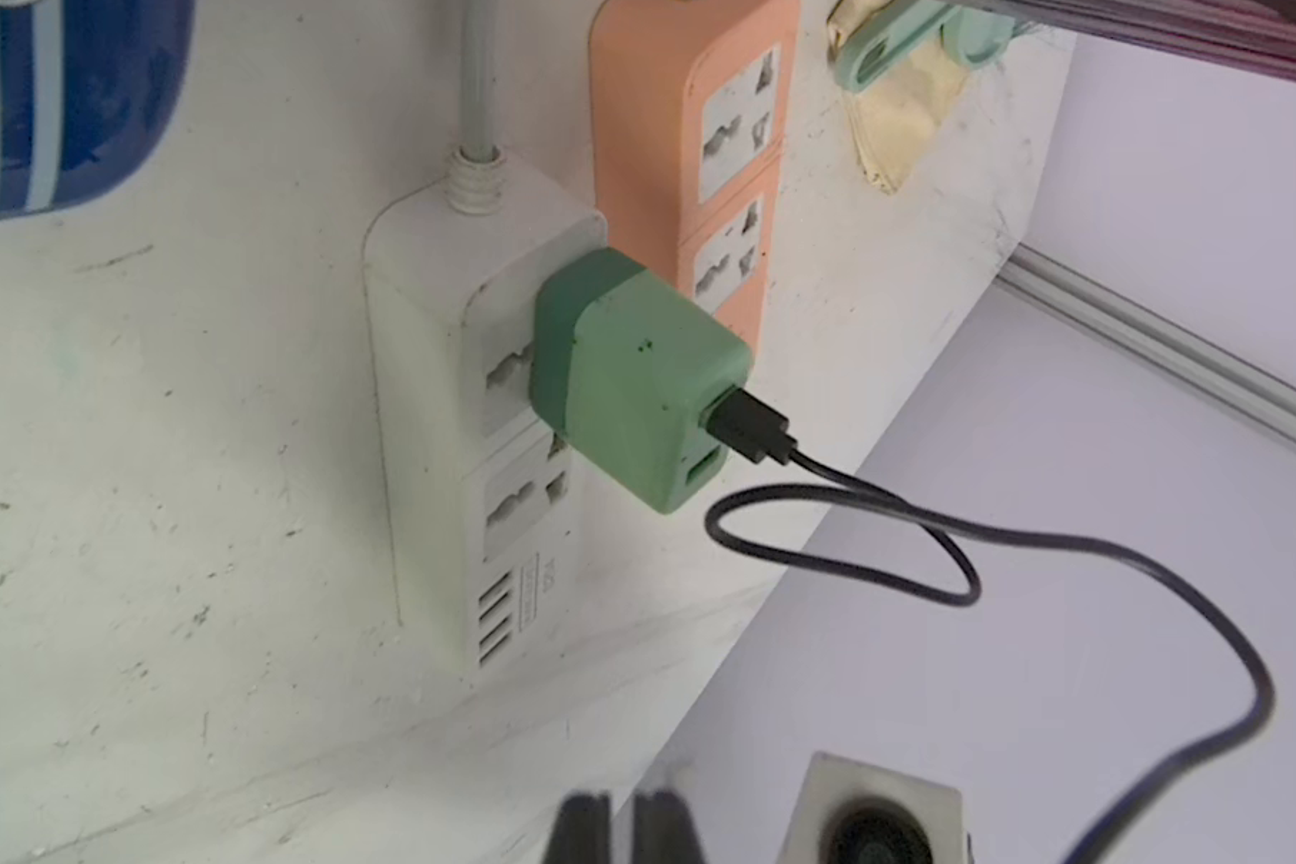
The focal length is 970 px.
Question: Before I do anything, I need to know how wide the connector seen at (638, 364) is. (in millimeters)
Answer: 51 mm.

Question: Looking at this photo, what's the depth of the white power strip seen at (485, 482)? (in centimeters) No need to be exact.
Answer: 25 cm.

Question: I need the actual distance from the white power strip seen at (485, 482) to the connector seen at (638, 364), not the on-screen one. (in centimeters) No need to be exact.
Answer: 6 cm.

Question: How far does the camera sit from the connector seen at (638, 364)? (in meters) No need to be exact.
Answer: 0.21 m.

